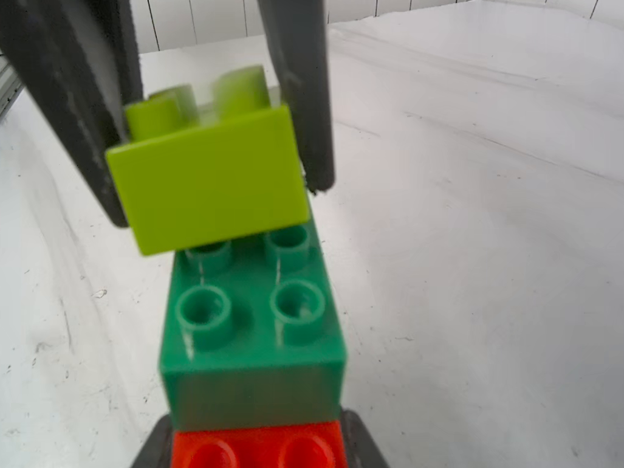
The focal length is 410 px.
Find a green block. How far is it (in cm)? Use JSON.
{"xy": [206, 177], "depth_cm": 7.4}
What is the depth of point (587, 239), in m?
0.238
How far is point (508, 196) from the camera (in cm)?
27.2
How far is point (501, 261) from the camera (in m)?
0.232
